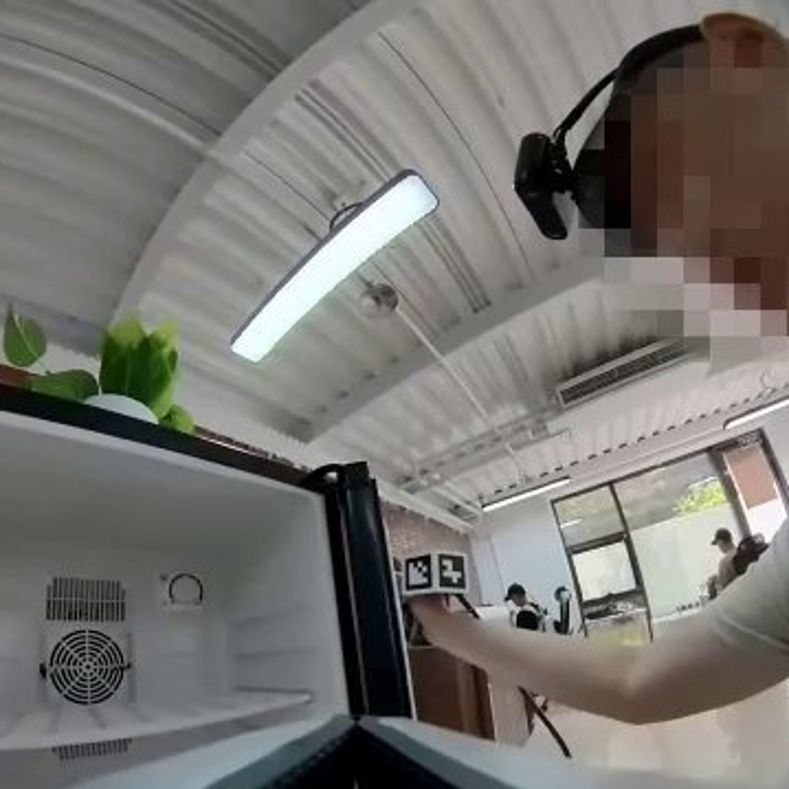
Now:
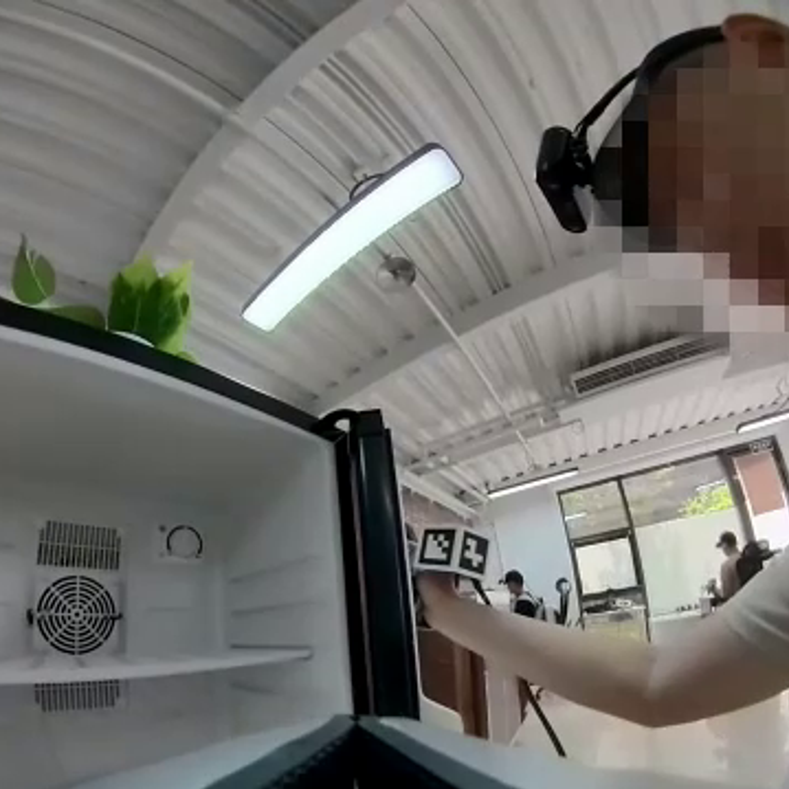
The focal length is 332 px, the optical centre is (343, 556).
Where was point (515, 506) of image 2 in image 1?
[510, 518]
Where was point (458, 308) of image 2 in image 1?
[441, 329]
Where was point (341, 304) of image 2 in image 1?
[327, 332]
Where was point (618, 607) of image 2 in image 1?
[620, 611]
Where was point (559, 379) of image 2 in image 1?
[544, 390]
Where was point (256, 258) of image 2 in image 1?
[241, 290]
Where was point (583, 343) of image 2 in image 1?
[566, 354]
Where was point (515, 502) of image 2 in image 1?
[510, 513]
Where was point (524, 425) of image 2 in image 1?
[513, 438]
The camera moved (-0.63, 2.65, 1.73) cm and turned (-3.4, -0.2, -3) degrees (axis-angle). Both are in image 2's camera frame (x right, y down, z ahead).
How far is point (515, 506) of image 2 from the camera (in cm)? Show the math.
Match in image 1: (510, 518)
Lens distortion: too large to triangulate
Depth by eye ≈ 420.6 cm
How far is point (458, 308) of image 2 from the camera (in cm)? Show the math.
Match in image 1: (441, 329)
Lens distortion: too large to triangulate
Depth by eye ≈ 184.9 cm
